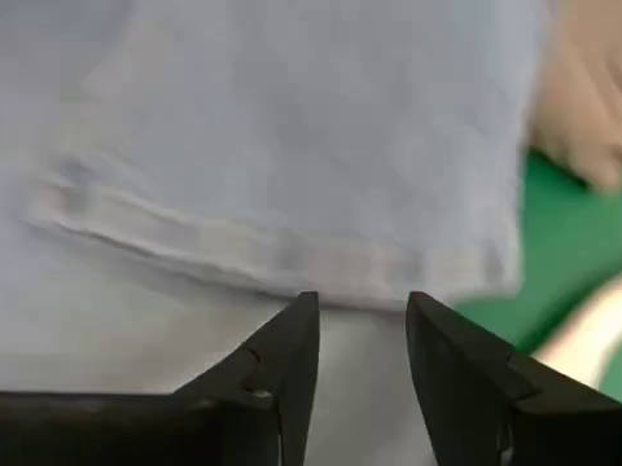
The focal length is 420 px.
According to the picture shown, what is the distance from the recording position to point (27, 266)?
0.160 m

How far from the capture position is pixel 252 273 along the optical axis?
0.180 meters

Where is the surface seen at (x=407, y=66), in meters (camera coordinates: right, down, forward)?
(0.051, -0.088, 0.221)

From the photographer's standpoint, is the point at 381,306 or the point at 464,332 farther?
the point at 381,306

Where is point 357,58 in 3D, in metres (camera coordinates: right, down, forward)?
(0.024, -0.090, 0.218)

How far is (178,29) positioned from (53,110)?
0.070 m

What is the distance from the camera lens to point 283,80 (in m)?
0.208

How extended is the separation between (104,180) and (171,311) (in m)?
0.063

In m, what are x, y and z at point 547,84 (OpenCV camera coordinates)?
(0.133, -0.083, 0.235)

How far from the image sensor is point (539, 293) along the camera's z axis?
0.223m

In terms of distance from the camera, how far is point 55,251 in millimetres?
166

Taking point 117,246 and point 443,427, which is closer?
point 443,427

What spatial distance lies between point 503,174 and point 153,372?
0.194 m

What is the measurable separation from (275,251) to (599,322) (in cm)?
17.6

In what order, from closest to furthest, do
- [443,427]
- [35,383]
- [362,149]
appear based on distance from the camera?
[443,427], [35,383], [362,149]

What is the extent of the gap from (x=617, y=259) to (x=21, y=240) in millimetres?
306

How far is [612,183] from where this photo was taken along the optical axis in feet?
0.805

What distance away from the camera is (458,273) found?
0.205 m

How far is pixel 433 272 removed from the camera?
0.660ft

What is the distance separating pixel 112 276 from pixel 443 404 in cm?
14.2

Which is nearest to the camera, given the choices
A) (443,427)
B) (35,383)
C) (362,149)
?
(443,427)

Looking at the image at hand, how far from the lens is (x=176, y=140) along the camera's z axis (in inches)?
7.51

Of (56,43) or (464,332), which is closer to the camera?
(464,332)
